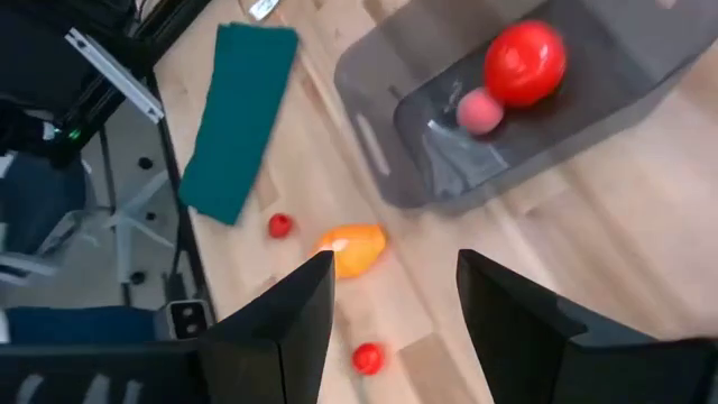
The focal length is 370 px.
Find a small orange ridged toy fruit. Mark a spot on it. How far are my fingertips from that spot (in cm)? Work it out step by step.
Where the fingertips would meet: at (401, 265), depth: about 10.9 cm
Small orange ridged toy fruit: at (350, 247), depth: about 29.9 cm
Ahead = object depth - fingertip depth = 29.9 - 10.9 = 19.0 cm
Right of the fingertips: about -2.3 cm
Down from the fingertips: about 1.8 cm
Straight-line distance = sqrt(ahead^2 + right^2 + down^2) = sqrt(19.0^2 + (-2.3)^2 + 1.8^2) = 19.2 cm
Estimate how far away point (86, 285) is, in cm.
210.1
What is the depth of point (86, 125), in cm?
62.8
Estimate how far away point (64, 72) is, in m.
0.60
